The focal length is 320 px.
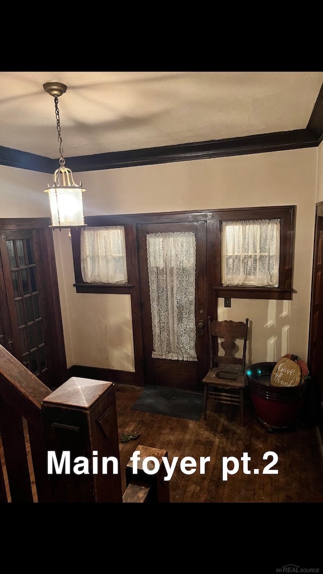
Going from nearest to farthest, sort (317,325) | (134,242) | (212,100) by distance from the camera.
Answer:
(212,100), (317,325), (134,242)

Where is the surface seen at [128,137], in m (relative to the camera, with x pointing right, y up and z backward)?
(-0.30, 1.35, -2.88)

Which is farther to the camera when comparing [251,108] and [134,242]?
[134,242]

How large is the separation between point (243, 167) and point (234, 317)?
1.54 m

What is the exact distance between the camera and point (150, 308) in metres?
3.79

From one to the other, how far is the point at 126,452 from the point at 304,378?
1.75m

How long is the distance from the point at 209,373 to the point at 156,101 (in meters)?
2.54

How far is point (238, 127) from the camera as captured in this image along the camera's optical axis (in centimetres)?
268

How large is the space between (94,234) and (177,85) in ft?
7.49

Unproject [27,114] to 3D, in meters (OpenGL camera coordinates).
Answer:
(-0.93, 1.20, -2.21)

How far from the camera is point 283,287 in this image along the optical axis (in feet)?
10.5

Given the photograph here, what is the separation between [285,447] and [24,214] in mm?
3434

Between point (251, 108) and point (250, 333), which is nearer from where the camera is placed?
point (251, 108)

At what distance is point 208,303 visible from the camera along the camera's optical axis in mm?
3510

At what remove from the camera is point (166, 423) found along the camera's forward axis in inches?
126

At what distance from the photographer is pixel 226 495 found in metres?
2.34

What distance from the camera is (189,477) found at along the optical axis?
8.32 feet

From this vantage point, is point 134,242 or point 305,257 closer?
point 305,257

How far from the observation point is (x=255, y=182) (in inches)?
123

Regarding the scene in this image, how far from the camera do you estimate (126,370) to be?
4031 mm

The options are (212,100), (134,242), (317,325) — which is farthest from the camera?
(134,242)

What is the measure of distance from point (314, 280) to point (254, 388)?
1162 millimetres

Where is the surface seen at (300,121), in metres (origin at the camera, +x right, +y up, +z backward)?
(1.11, 1.33, -2.55)
